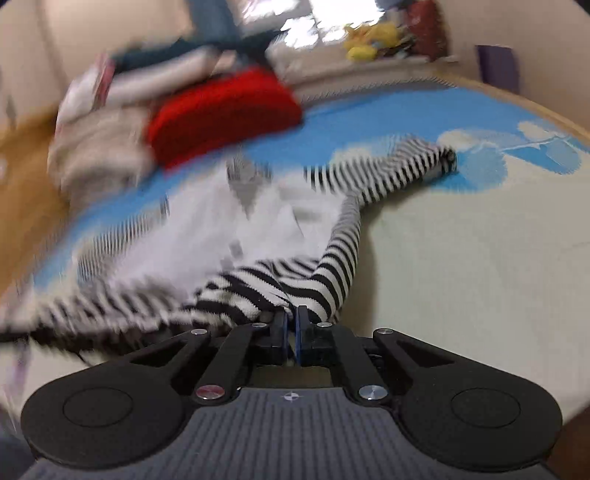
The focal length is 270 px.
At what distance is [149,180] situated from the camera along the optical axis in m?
0.98

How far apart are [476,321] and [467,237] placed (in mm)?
143

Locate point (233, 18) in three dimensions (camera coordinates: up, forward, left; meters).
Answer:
(1.636, 1.441, 0.425)

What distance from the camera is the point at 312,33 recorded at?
1.72 meters

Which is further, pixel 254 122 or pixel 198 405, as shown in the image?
pixel 254 122

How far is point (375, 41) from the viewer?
3.805 ft

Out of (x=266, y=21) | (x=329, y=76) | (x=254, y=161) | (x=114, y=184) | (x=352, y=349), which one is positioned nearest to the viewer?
(x=352, y=349)

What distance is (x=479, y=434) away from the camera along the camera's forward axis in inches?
1.41

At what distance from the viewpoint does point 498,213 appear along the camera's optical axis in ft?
1.17

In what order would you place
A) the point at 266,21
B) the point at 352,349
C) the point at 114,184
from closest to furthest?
the point at 352,349
the point at 114,184
the point at 266,21

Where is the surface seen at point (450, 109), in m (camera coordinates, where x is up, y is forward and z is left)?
(0.482, 0.761, -0.551)

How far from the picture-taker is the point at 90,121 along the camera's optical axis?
2.793 ft

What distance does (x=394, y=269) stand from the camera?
343mm

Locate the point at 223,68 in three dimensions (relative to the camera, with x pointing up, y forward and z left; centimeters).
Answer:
(68.1, 87.4, 26.5)

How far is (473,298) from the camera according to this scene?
27.0 cm

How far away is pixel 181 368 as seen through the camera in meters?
0.07

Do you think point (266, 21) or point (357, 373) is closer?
point (357, 373)

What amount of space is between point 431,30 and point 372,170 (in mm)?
1308

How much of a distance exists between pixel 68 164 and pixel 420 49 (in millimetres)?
1908

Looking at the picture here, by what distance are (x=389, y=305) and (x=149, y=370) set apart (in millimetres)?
288

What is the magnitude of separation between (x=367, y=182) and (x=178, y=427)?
0.45m

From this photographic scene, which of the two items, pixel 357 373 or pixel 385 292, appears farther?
pixel 385 292

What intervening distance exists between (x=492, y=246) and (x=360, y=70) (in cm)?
128.9
